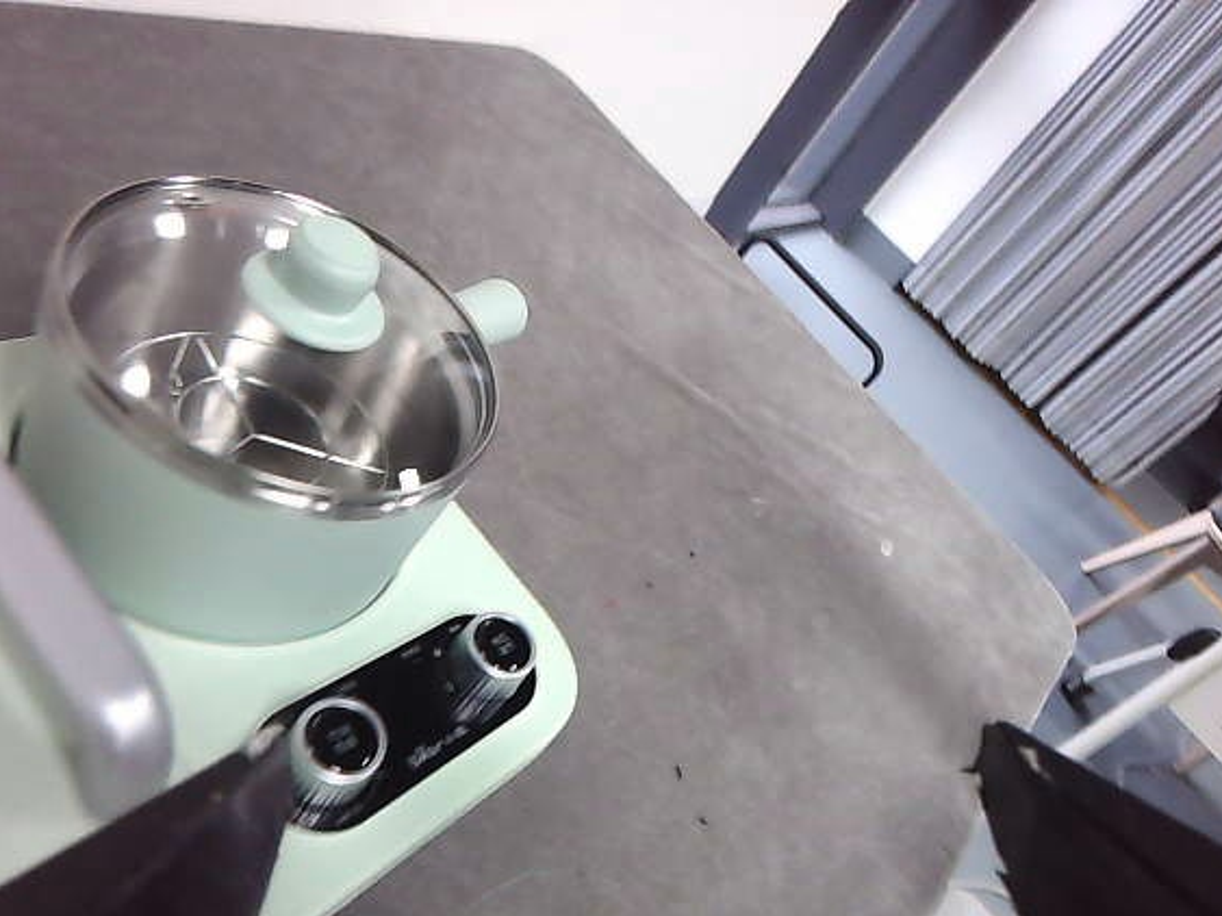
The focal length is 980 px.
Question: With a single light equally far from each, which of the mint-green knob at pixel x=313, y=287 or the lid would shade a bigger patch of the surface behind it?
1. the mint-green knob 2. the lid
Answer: 2. the lid

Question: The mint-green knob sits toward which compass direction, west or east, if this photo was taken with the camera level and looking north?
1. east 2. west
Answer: 2. west

